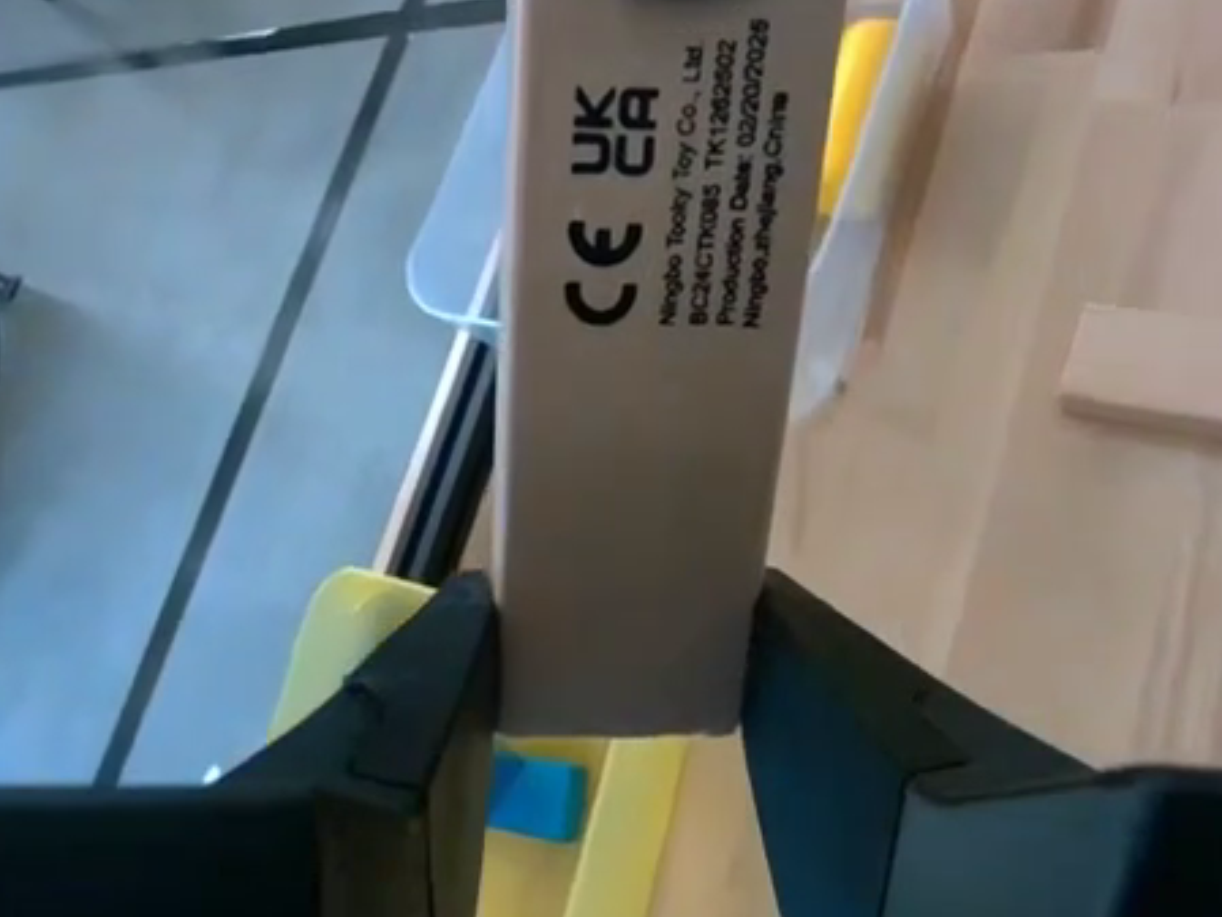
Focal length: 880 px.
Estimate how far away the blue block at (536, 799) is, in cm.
29.0
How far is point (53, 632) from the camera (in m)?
1.925
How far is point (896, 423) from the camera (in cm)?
28.6
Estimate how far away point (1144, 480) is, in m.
0.244
